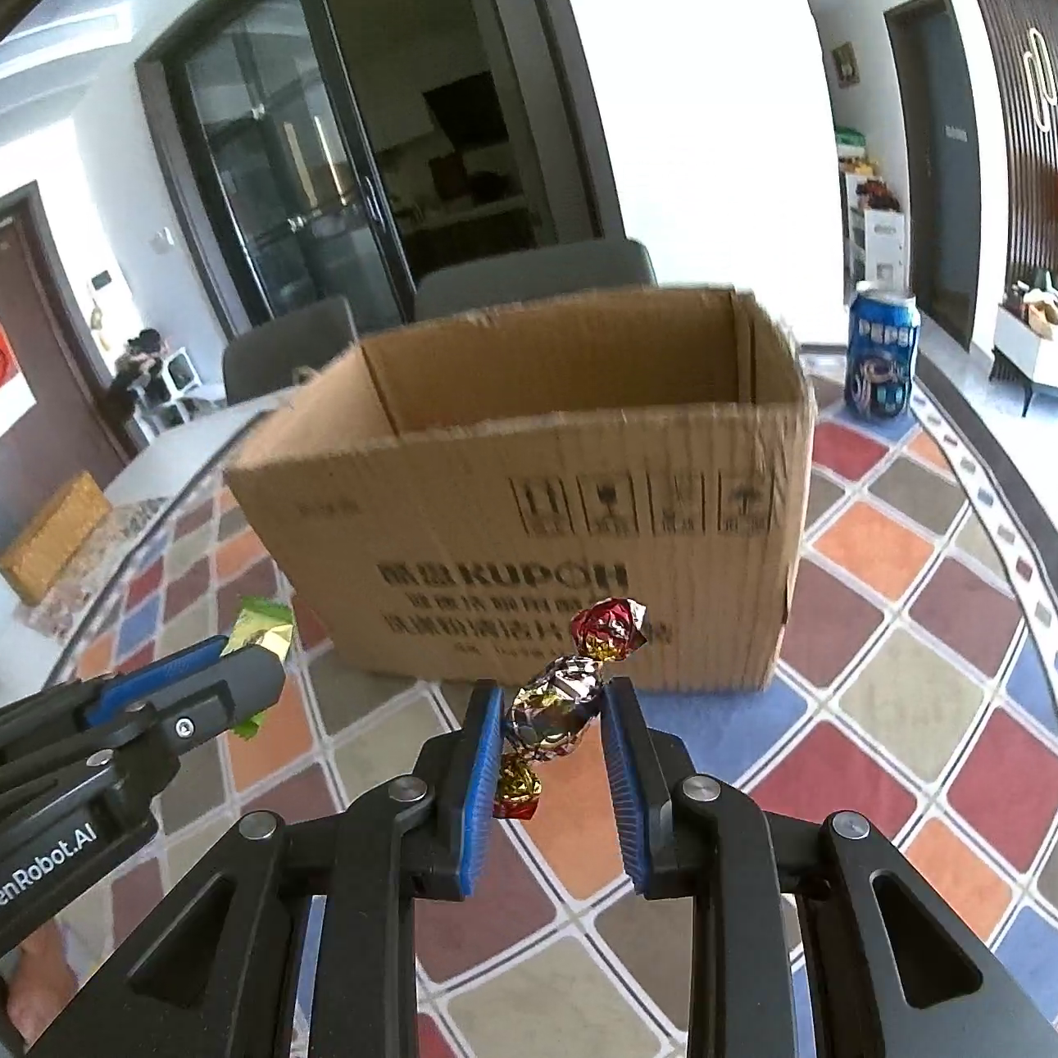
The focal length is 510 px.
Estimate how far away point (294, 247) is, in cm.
141.8
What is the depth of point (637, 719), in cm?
9.8
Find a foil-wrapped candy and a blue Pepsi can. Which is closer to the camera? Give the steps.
Foil-wrapped candy: pixel (546, 719), depth ≈ 10.7 cm
Blue Pepsi can: pixel (878, 368), depth ≈ 32.4 cm
Comparison: 10.7 < 32.4
Answer: foil-wrapped candy
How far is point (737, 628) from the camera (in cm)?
18.7
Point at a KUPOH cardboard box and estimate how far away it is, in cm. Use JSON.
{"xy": [478, 475], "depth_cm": 15.7}
